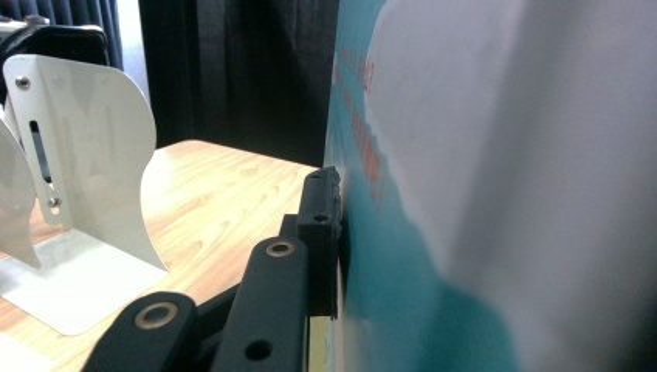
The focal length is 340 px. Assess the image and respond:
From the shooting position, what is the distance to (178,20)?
1251mm

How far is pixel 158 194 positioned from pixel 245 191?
0.365 ft

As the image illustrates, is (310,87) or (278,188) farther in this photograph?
(310,87)

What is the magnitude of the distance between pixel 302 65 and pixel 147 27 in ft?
1.969

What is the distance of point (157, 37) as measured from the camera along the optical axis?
50.38 inches

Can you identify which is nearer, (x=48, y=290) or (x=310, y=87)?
(x=48, y=290)

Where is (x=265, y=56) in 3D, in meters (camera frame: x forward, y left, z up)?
(1.365, 0.256, 0.528)

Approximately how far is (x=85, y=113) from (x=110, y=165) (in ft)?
0.150

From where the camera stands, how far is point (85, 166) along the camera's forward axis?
30.3 cm

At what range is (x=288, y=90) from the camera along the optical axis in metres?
1.380

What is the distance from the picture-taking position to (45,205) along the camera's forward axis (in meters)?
0.323

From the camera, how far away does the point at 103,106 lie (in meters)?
0.266

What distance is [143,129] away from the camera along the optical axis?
0.257 m

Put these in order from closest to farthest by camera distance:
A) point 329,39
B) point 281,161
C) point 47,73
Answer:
1. point 47,73
2. point 281,161
3. point 329,39

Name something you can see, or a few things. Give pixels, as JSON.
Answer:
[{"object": "teal cover", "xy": [403, 272]}]

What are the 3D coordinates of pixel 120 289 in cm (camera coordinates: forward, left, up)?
(28.0, 17.5, -8.6)

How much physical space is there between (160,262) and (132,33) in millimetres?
2300

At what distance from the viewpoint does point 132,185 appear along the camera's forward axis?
28.4cm
